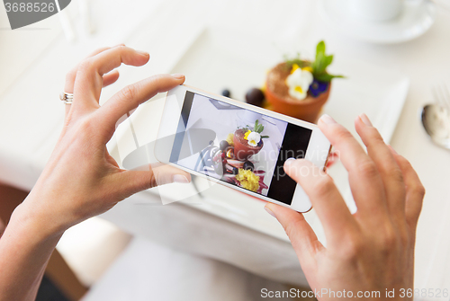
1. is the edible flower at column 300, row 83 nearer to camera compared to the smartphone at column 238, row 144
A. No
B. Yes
A
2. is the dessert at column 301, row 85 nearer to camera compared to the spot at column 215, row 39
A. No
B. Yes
B
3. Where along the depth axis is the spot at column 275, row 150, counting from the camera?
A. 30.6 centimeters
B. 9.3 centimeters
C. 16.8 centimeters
A
